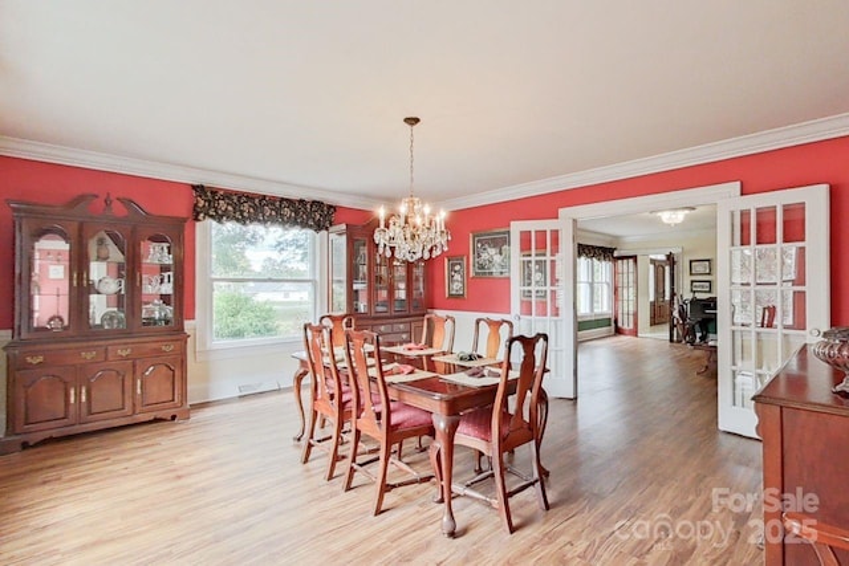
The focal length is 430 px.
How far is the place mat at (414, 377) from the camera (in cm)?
282.2
